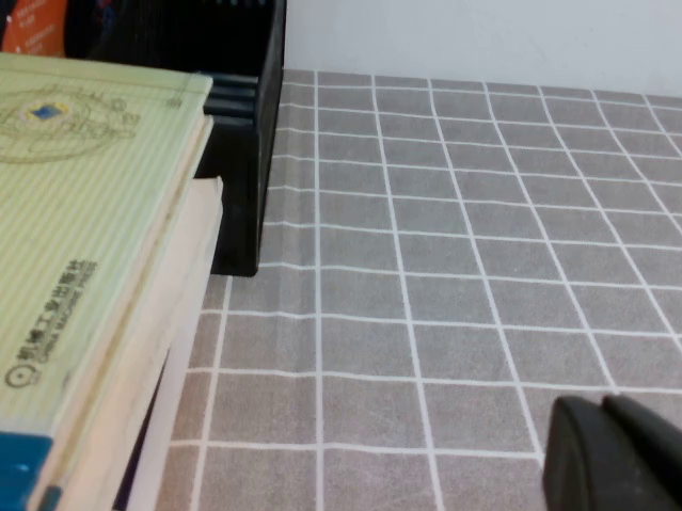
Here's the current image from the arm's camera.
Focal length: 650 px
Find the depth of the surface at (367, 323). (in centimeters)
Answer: 34.0 centimeters
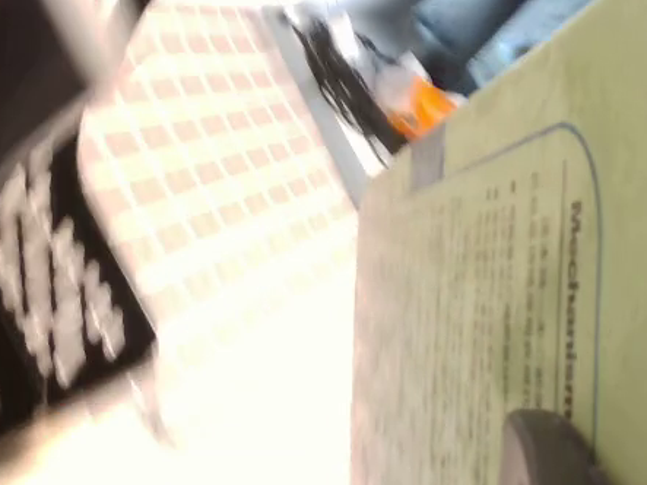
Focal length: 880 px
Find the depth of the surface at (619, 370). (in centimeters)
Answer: 9.4 centimeters
